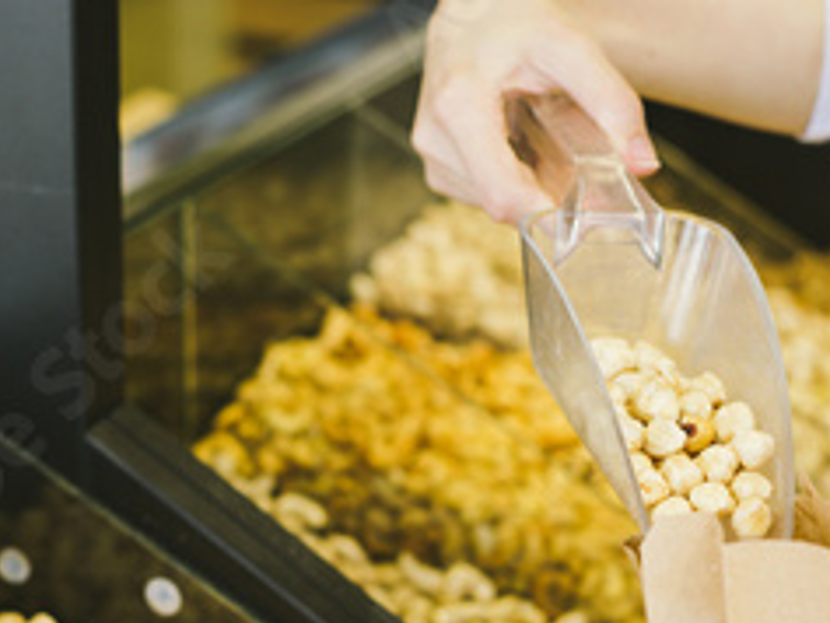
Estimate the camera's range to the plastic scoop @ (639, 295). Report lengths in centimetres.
In camera coordinates, the plastic scoop @ (639, 295) has a depth of 95.0 centimetres.
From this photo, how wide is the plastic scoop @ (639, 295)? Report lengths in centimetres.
Width-wise, the plastic scoop @ (639, 295) comes in at 7.8 centimetres.
